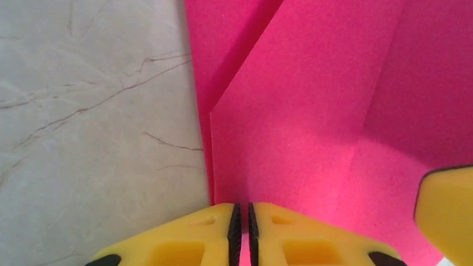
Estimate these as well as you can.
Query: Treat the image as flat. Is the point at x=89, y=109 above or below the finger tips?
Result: above
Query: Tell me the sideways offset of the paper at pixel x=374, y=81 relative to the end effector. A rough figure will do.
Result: right by 4 centimeters
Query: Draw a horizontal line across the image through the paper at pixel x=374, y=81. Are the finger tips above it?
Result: no
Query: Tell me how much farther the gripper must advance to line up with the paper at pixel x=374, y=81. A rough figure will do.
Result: ~2 centimeters
